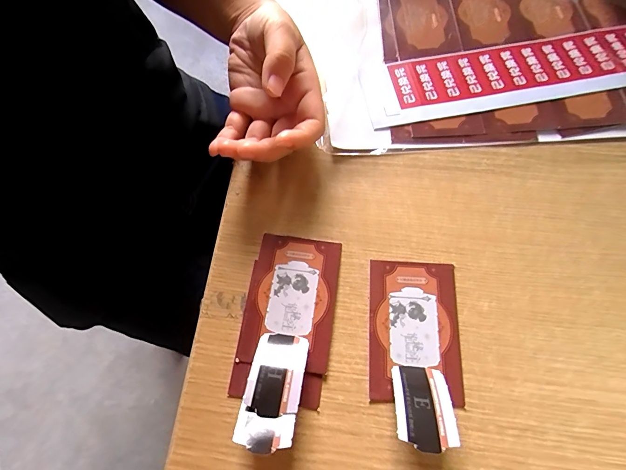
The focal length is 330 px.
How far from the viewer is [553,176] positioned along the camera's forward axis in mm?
237

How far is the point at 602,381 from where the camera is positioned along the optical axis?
0.19 meters

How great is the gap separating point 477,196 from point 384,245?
0.08 meters

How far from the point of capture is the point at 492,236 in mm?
222

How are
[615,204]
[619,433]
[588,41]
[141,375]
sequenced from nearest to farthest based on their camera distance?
[619,433], [615,204], [588,41], [141,375]

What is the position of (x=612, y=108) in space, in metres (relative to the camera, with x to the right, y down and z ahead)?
(0.227, -0.096, 0.251)

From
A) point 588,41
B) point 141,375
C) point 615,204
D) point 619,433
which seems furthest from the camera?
point 141,375

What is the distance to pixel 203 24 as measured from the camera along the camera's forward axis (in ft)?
0.95

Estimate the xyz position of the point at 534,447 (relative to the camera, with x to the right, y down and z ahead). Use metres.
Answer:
(0.120, 0.115, 0.179)

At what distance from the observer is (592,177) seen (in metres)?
0.24

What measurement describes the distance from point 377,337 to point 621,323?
0.482 feet

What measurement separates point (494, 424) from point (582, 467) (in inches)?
1.88

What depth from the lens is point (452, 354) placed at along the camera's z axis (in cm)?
19.7

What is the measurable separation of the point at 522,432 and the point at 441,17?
12.83 inches

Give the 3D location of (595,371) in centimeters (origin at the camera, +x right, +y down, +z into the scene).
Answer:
(16.2, 7.9, 19.0)

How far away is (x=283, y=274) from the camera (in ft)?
0.71

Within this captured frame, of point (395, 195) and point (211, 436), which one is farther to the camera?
point (395, 195)

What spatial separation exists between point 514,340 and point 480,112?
16.8 cm

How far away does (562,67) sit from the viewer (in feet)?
0.89

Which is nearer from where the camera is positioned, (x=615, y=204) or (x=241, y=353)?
(x=241, y=353)

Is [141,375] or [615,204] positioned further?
[141,375]

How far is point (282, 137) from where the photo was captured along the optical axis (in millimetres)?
205

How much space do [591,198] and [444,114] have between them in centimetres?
11.7
